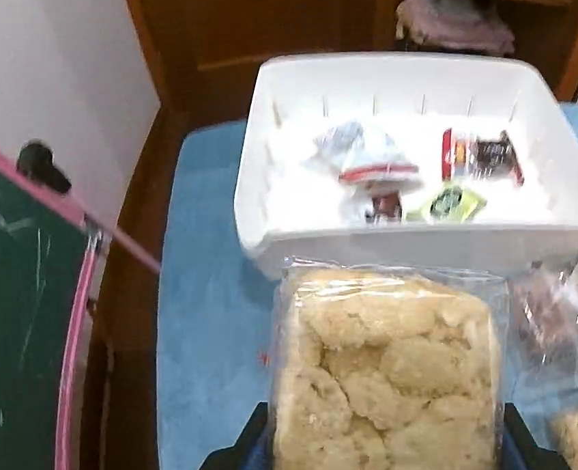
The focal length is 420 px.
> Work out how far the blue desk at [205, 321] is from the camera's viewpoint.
36.7cm
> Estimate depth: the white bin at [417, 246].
31.4cm
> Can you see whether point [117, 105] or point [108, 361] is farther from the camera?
Point [117, 105]
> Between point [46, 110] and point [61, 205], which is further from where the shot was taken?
Point [46, 110]
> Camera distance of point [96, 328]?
107.4cm
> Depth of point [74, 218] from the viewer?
60.7cm
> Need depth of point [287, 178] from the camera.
45.3cm
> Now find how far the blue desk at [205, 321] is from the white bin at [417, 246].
19.5cm
